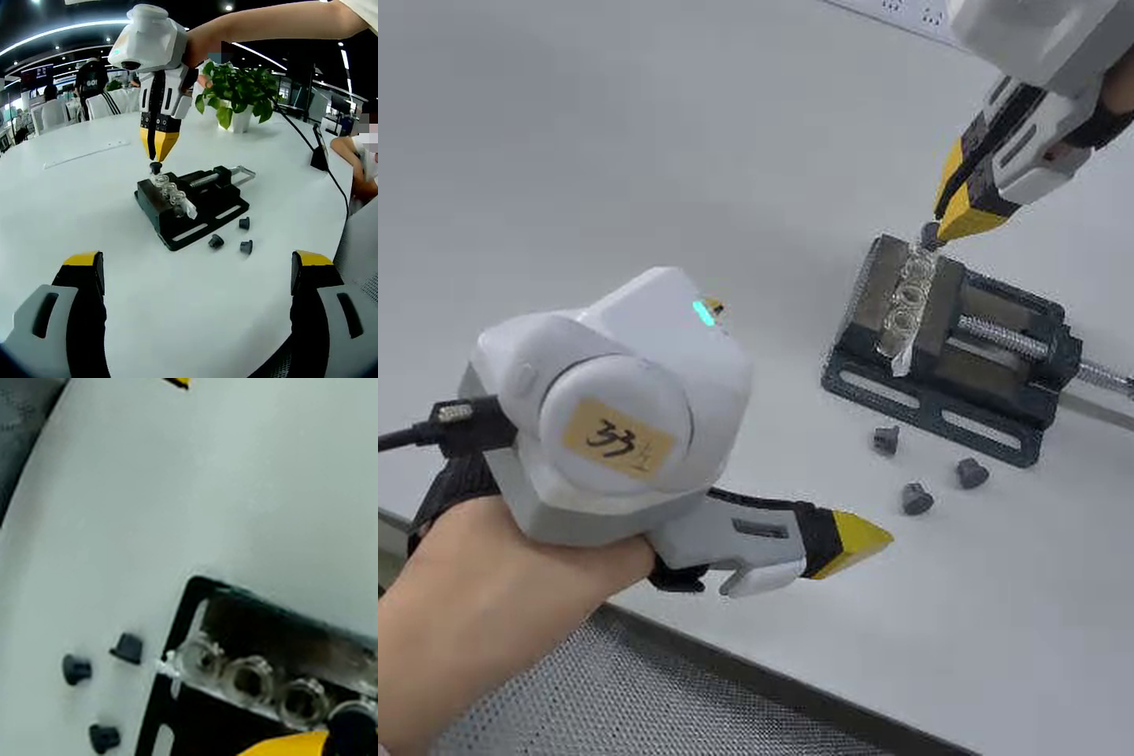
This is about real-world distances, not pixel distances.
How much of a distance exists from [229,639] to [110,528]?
0.395 ft

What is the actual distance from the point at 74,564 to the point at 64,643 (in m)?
0.05

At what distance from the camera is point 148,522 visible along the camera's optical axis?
9.53 inches

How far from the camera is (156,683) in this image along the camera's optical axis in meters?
0.22

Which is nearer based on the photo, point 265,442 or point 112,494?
point 265,442

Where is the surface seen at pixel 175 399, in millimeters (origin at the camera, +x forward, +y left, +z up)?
(252, 14, 106)

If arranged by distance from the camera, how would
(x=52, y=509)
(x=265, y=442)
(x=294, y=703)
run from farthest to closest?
(x=52, y=509) → (x=265, y=442) → (x=294, y=703)

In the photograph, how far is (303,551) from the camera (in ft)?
0.67

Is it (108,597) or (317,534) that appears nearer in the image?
(317,534)

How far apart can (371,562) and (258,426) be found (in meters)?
0.10

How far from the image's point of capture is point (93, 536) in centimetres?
25.7

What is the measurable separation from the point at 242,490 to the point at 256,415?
0.05m

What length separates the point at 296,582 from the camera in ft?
0.66

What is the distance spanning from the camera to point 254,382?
0.23 meters

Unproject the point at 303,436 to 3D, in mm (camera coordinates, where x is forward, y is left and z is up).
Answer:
(213, -62, 74)

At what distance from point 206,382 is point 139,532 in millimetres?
103

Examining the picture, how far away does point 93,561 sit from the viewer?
254mm

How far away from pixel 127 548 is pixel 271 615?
0.11m

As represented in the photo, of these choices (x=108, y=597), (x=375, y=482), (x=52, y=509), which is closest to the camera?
(x=375, y=482)

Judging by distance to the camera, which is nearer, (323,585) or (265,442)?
(323,585)

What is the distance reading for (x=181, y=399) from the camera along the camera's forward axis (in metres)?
0.25

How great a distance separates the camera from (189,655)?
17.2cm

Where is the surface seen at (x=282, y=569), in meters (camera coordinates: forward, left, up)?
(0.206, -0.049, -0.001)
